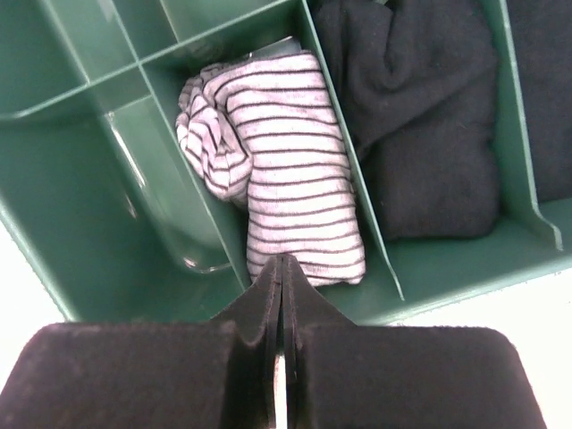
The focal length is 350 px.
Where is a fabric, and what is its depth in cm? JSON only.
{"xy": [412, 64], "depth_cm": 12.0}
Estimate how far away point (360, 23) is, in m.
0.114
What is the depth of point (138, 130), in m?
0.192
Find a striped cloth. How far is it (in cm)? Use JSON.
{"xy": [259, 134], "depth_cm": 13.1}
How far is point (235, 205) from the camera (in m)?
0.155
